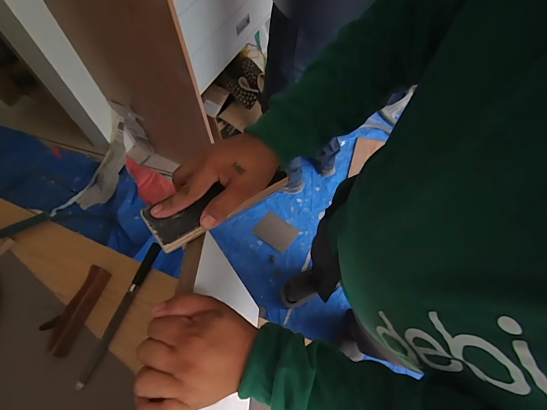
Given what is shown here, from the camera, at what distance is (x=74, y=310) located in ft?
2.260

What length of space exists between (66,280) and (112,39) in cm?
84.5

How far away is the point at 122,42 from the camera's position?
42.37 inches

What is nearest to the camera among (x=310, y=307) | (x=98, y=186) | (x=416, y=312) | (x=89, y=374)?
(x=416, y=312)

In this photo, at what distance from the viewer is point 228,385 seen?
0.995ft

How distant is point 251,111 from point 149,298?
3.042ft

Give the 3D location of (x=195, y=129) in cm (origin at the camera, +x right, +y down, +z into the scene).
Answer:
(-39.4, -38.4, 157.0)

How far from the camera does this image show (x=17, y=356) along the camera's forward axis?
2.306 ft

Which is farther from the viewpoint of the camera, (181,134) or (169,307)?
(181,134)

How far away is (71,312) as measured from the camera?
686 millimetres

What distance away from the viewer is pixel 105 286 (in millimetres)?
738

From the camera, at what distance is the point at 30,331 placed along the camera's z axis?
73.9 centimetres

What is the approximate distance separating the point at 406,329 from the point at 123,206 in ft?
4.910

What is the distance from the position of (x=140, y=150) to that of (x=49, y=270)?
1.125 m

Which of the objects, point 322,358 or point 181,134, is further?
point 181,134

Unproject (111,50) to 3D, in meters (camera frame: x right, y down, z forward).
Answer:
(-0.601, -0.573, 1.148)

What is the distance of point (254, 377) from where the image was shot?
292 mm

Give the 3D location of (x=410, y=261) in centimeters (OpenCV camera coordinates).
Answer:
(12.0, 4.9, 27.0)

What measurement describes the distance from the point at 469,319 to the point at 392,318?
0.310 ft

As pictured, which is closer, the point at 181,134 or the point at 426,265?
the point at 426,265

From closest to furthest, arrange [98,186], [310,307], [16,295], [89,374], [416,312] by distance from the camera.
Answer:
[416,312] < [89,374] < [16,295] < [310,307] < [98,186]

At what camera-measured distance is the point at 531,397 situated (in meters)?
0.209
